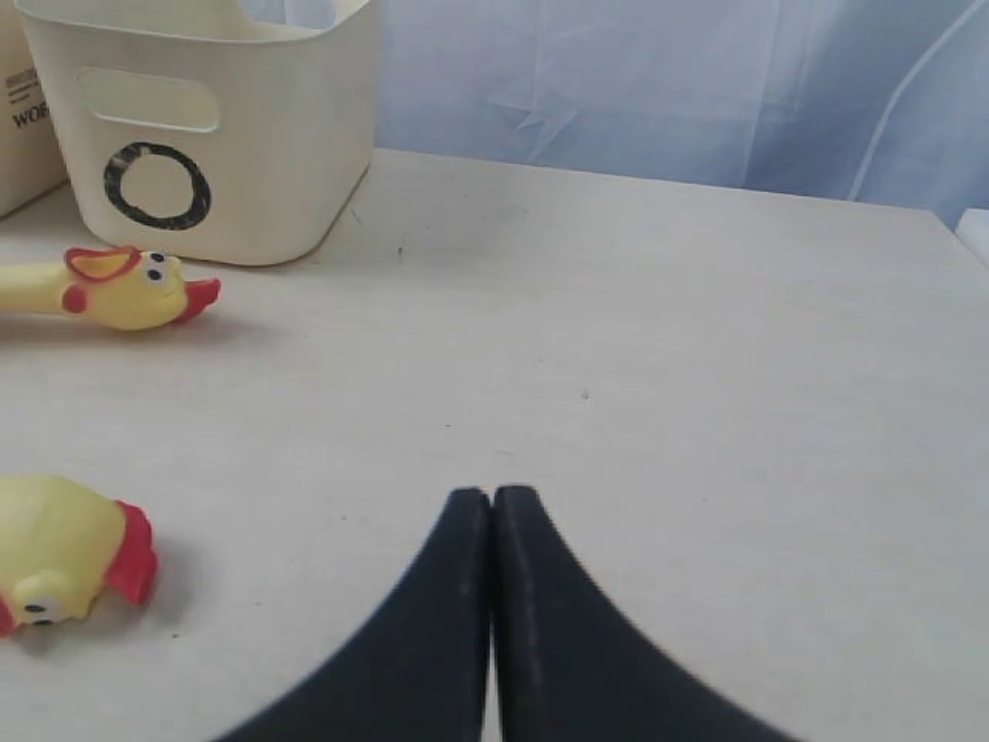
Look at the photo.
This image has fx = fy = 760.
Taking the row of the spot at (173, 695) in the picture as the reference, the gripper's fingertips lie above it.
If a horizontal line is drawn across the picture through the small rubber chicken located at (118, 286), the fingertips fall below it.
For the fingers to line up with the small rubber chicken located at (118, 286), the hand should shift 188 mm to the left.
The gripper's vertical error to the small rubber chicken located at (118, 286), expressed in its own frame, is 41 mm down.
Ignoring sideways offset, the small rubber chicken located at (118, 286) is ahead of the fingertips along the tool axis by 279 mm.
